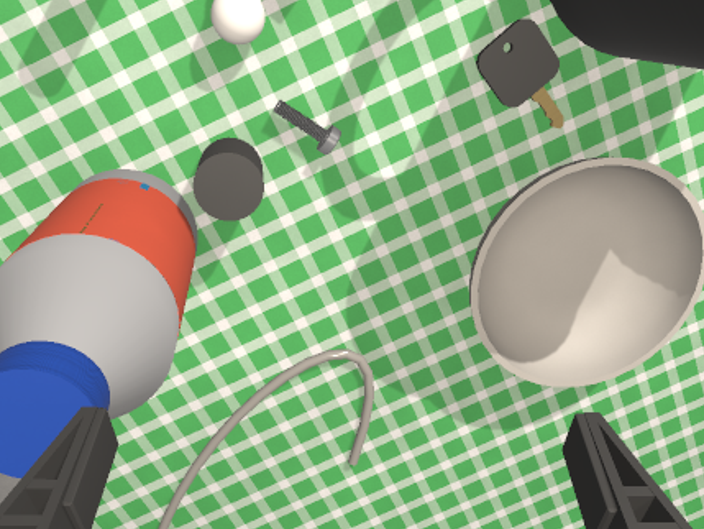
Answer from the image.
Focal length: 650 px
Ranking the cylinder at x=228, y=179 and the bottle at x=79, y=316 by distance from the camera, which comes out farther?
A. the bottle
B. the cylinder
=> B
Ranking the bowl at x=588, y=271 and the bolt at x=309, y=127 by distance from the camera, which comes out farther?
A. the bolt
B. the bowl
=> B
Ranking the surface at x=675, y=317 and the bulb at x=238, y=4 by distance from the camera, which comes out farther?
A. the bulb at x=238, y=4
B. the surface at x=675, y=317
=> B
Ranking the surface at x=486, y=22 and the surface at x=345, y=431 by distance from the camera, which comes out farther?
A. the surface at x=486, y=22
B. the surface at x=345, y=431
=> B
